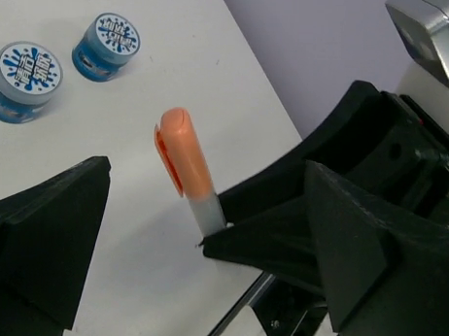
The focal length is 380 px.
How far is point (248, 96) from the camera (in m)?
0.72
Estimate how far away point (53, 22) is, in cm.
50.4
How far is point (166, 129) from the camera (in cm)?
17.2
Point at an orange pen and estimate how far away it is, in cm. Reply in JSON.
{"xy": [177, 144], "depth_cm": 17.3}
